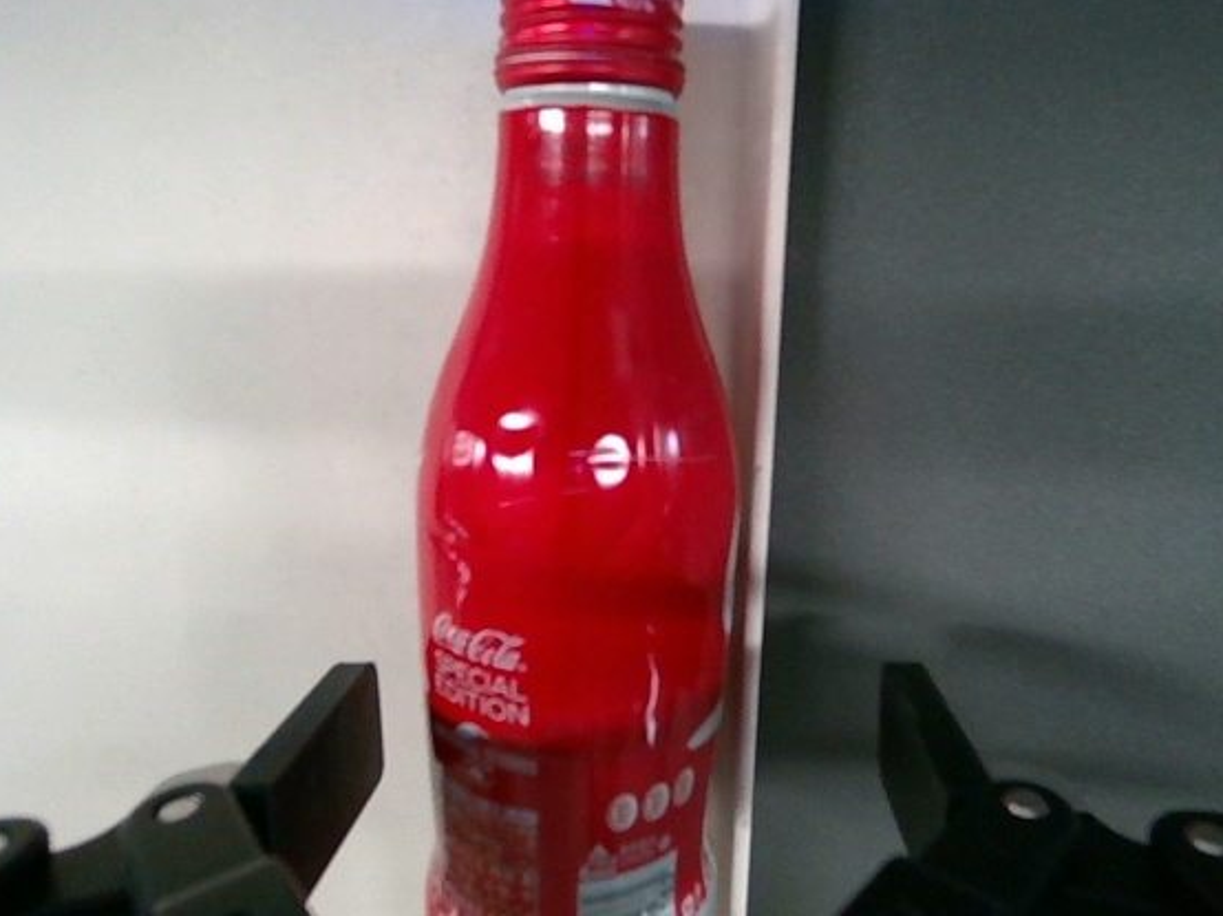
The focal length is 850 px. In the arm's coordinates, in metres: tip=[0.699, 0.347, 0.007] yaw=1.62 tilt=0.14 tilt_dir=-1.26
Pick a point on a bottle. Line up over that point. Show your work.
Bottle: at (586, 451)
Going straight down, the gripper lands at: (621, 679)
Gap right in the picture ≈ 0.001 m
Gap up in the picture ≈ 0.048 m
Picture right, in the arm's axes = (cos(yaw), sin(yaw)) = (cos(1.62), sin(1.62)) = (-0.049, 0.999)
Picture up, in the arm's axes = (-sin(yaw), cos(yaw)) = (-0.999, -0.049)
Move = gap right × picture right + gap up × picture up = 0.001 × (-0.049, 0.999) + 0.048 × (-0.999, -0.049) = (-0.048, -0.001) m
Goal = tip + move = (0.699, 0.347) + (-0.048, -0.001) = (0.651, 0.346) m
Distance to move = √((-0.048)² + (-0.001)²) = 0.048 m
Already lined up (within 0.02 m)? 0.048 ≥ 0.02, so no
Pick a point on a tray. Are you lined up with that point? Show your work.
Tray: at (201, 188)
Going straight down, the gripper lands at: (621, 679)
Gap right in the picture ≈ -0.097 m
Gap up in the picture ≈ 0.093 m
Picture right, in the arm's axes = (cos(yaw), sin(yaw)) = (cos(1.62), sin(1.62)) = (-0.049, 0.999)
Picture up, in the arm's axes = (-sin(yaw), cos(yaw)) = (-0.999, -0.049)
Move = gap right × picture right + gap up × picture up = -0.097 × (-0.049, 0.999) + 0.093 × (-0.999, -0.049) = (-0.088, -0.101) m
Goal = tip + move = (0.699, 0.347) + (-0.088, -0.101) = (0.611, 0.246) m
Distance to move = √((-0.088)² + (-0.101)²) = 0.134 m
Lined up (within 0.02 m)? 0.134 ≥ 0.02, so no
